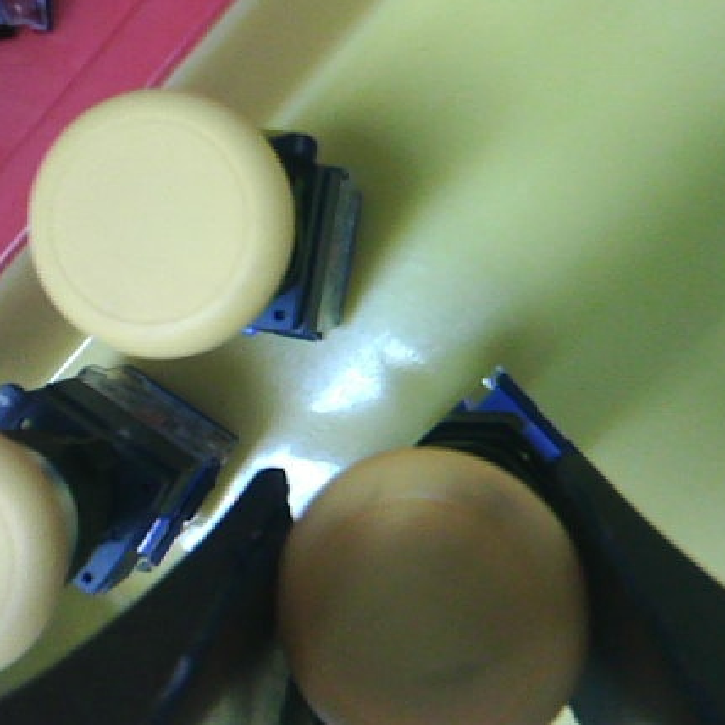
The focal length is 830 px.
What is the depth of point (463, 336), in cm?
18.5
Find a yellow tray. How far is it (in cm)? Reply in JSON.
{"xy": [690, 168], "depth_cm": 18.1}
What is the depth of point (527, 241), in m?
0.18
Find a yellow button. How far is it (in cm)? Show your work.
Location: (432, 593)
Endpoints: (282, 587), (585, 587)
Size in pixels = 585 - 282 = 303 px
Real size ≈ 3.3 cm
Depth = focal length × real size / size in pixels = 830 × 3.3 / 303 = 9.0 cm
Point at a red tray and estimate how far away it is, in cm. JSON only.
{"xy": [82, 36], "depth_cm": 19.6}
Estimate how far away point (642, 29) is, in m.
0.18
